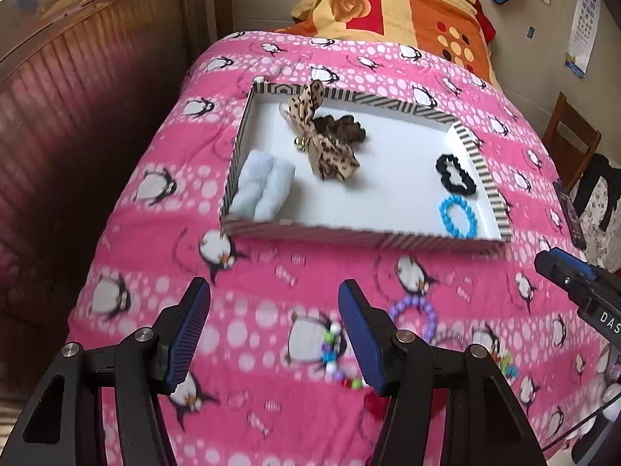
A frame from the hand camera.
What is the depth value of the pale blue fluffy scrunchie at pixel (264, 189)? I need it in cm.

23.3 cm

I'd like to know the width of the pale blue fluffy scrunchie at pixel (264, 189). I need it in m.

0.046 m

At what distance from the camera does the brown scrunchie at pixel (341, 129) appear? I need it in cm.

30.4 cm

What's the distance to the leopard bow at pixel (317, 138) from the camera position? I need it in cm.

29.6 cm

